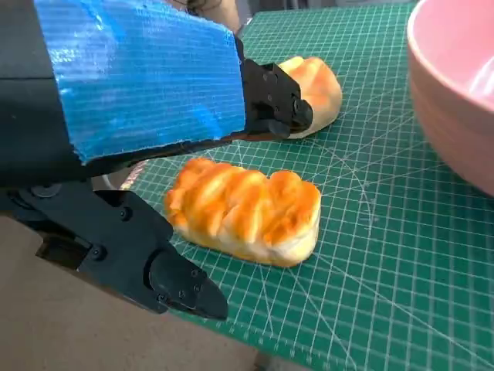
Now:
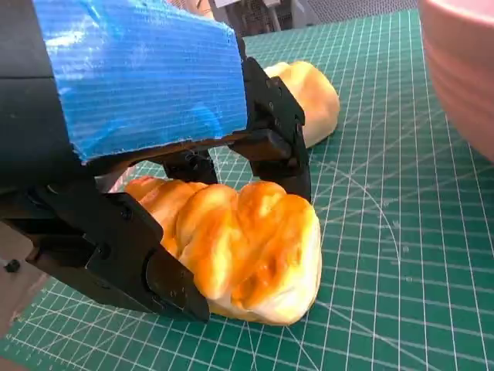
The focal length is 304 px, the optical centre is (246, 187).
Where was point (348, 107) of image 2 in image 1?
[349, 99]
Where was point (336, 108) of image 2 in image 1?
[339, 100]
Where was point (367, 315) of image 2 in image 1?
[342, 262]
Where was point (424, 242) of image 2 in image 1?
[390, 215]
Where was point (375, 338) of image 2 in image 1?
[346, 276]
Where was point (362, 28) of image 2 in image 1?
[372, 17]
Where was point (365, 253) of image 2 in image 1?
[347, 220]
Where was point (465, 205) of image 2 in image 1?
[423, 190]
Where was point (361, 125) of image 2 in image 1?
[358, 117]
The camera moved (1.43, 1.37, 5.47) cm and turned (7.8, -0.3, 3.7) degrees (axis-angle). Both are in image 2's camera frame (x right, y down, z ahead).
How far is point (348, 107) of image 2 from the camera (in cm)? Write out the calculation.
In image 1: (349, 99)
Lens distortion: small
Corrected for the turn = (349, 99) rotated by (-7.8, 0.3, -3.7) degrees = (343, 136)
Disparity in y = 136 − 107 = 29 px
Pixels from centre = 136 − 187 = -51 px
Depth = (focal length × move down − pixels from centre × move ahead) ÷ disparity = (304 × 1.37 − (-51) × 5.47) ÷ 29 = (416.48 − (-278.97)) ÷ 29 = 695.45 ÷ 29 = 24.0 cm
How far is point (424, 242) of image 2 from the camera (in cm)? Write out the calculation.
In image 1: (390, 215)
Lens distortion: small
Corrected for the turn = (390, 215) rotated by (-7.8, 0.3, -3.7) degrees = (398, 248)
Disparity in x = 398 − 424 = -26 px
Pixels from centre = 398 − 246 = 152 px
Depth = (focal length × move right − pixels from centre × move ahead) ÷ disparity = (304 × 1.43 − 152 × 5.47) ÷ (-26) = (434.72 − 831.44) ÷ (-26) = -396.72 ÷ (-26) = 15.3 cm
